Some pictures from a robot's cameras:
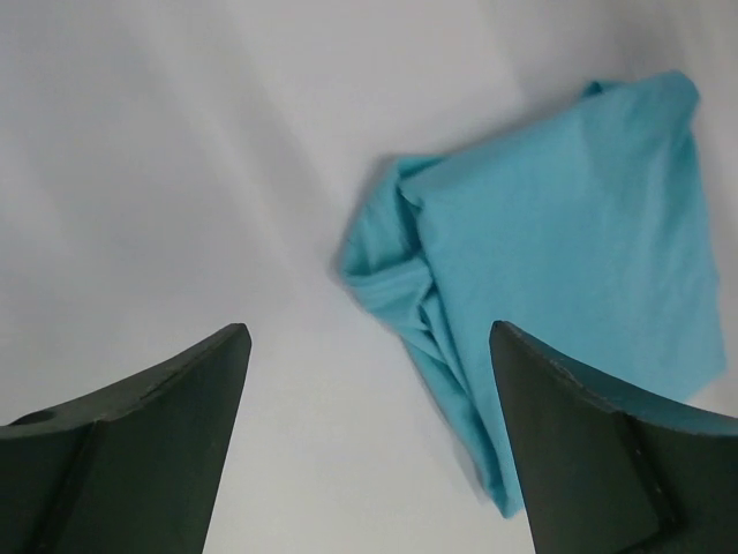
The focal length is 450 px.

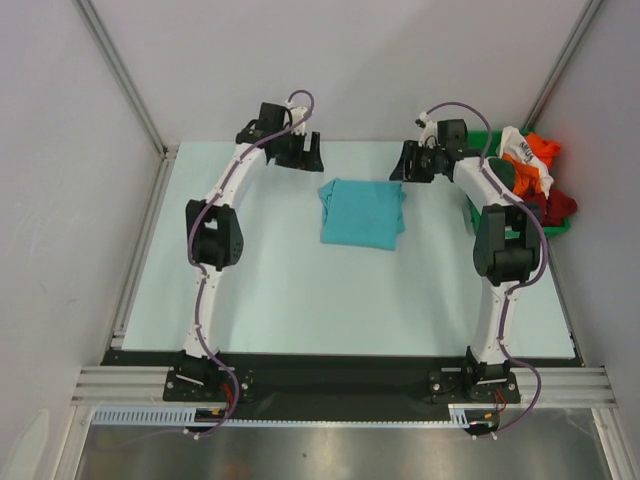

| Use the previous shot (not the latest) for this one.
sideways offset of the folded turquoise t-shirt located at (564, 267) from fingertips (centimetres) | right 12.1 |
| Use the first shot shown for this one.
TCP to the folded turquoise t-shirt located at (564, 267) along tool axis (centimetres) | 9.2 |
